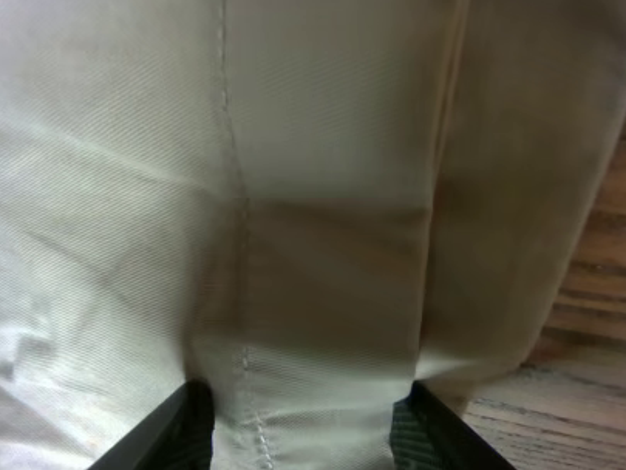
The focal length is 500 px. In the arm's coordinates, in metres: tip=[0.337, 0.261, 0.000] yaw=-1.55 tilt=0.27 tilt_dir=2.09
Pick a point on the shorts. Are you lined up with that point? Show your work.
Shorts: at (306, 183)
Where the gripper would land: (300, 409)
Gap right in the image ~ 0.000 m
Gap up in the image ~ 0.045 m
Image right, in the arm's axes = (cos(yaw), sin(yaw)) = (cos(-1.55), sin(-1.55)) = (0.021, -1.000)
Image up, in the arm's axes = (-sin(yaw), cos(yaw)) = (1.000, 0.021)
Move = gap right * image right + gap up * image up = 0.000 * (0.021, -1.000) + 0.045 * (1.000, 0.021) = (0.045, 0.001) m
Target = tip + move = (0.337, 0.261) + (0.045, 0.001) = (0.382, 0.262) m
Distance to move = sqrt(0.045**2 + 0.001**2) = 0.045 m
Lined up (within 0.02 m)? 0.045 >= 0.02, so no
